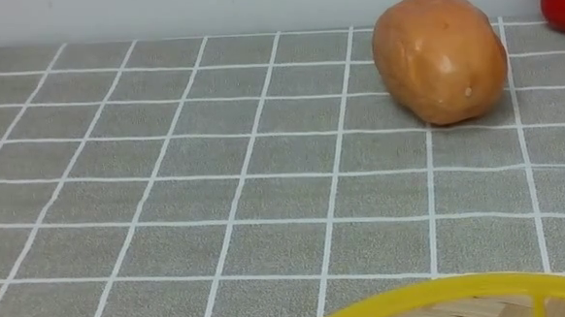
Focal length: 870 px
Prompt: What's the range from the camera to the surface at (287, 97)?
(A) 51.4cm
(B) 18.2cm
(C) 30.6cm
Response: A

Prompt: What's the 3D distance the surface at (308, 176) to the surface at (166, 189)?
(A) 7.2cm
(B) 4.7cm
(C) 11.2cm
(D) 17.5cm
Response: A

Prompt: How far from the surface at (228, 82) is the surface at (74, 274)?
(A) 18.0cm
(B) 32.8cm
Response: A

Prompt: Is it the case that the surface at (228, 82) lies farther from the camera than the surface at (402, 242)?
(A) Yes
(B) No
Response: A

Prompt: How far back from the lens is the surface at (74, 274)?
(A) 39.9cm
(B) 134.9cm
(C) 73.3cm
Response: A

Prompt: Quick one: depth of the surface at (170, 245)?
(A) 18.6cm
(B) 40.9cm
(C) 60.6cm
(D) 27.5cm
Response: B

